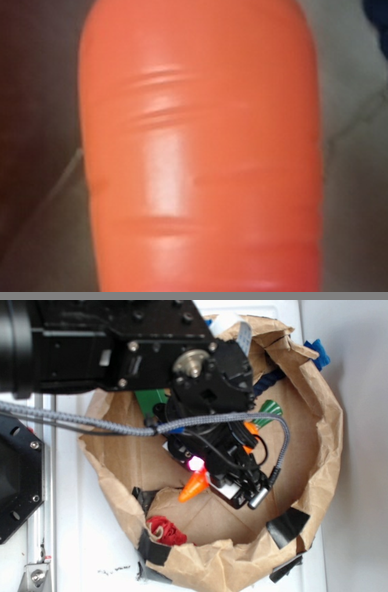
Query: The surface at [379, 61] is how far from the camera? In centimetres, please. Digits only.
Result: 13.2
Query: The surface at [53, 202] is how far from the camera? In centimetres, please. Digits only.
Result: 16.3
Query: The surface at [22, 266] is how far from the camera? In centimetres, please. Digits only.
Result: 16.7
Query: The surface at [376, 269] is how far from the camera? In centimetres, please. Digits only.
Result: 12.9
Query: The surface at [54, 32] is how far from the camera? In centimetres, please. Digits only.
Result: 15.2
